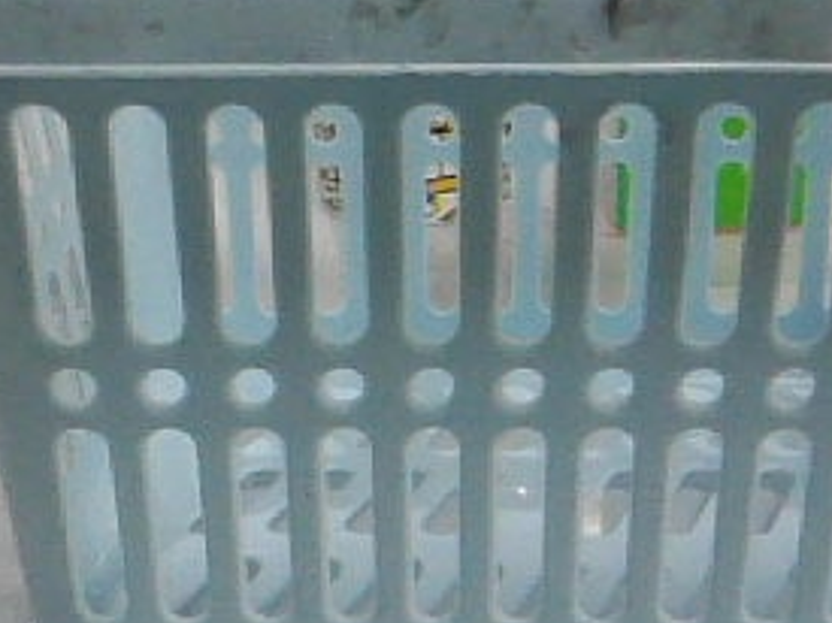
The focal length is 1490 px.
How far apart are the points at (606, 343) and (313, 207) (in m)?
0.07
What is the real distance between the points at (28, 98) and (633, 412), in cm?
13.8
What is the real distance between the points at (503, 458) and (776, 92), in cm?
9.8
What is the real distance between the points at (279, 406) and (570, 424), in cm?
6.2
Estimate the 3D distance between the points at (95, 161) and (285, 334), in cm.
5.2
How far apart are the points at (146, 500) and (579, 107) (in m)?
0.13
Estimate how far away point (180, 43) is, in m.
0.26
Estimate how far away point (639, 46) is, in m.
0.26
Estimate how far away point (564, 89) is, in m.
0.28
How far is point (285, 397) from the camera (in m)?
0.32
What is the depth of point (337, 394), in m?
0.32
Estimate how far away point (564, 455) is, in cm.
32.2
